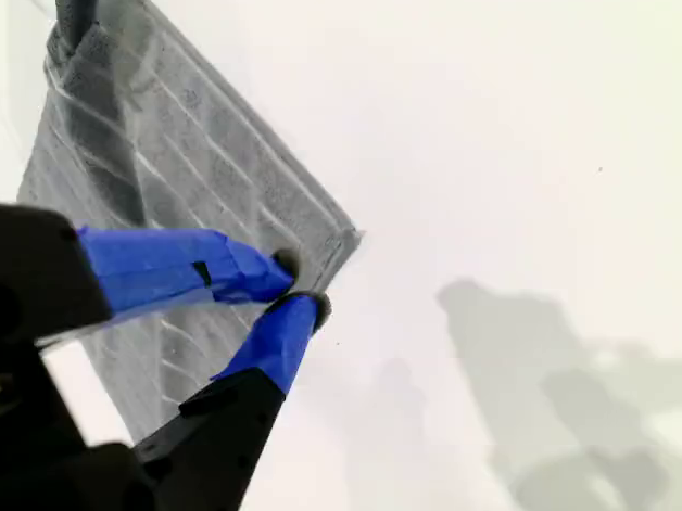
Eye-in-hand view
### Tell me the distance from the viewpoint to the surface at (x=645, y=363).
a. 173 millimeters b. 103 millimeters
a. 173 millimeters

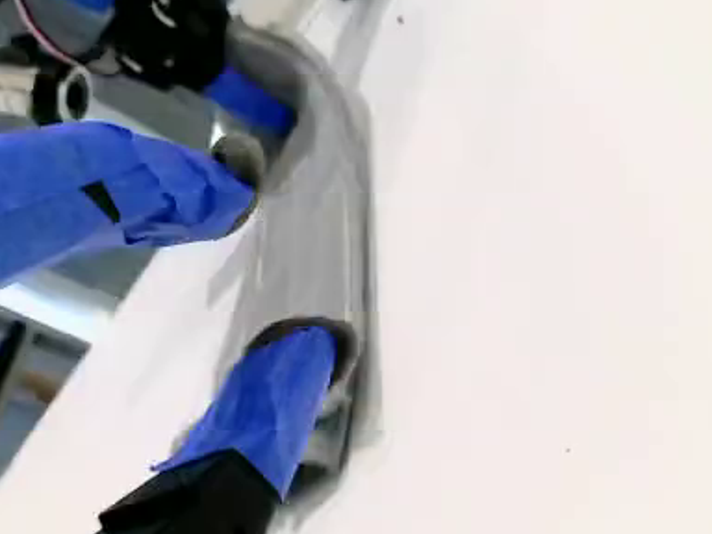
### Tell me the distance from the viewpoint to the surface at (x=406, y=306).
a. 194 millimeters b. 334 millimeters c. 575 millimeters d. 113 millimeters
b. 334 millimeters

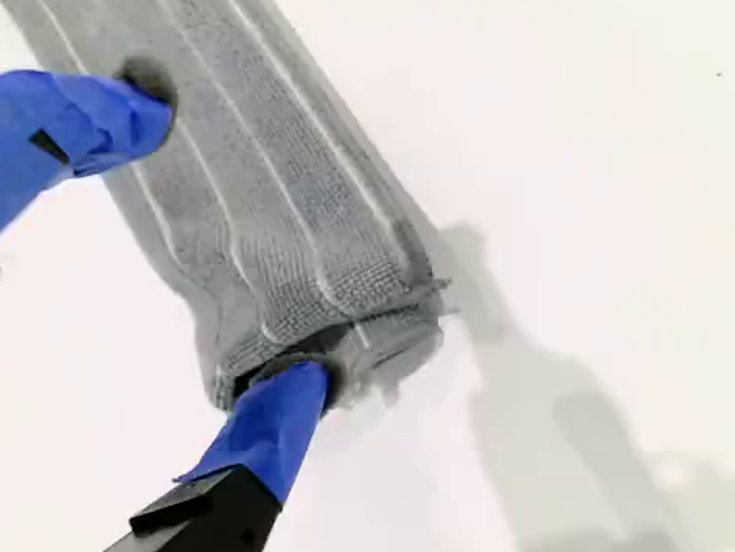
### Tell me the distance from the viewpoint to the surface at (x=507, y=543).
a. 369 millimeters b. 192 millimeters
b. 192 millimeters

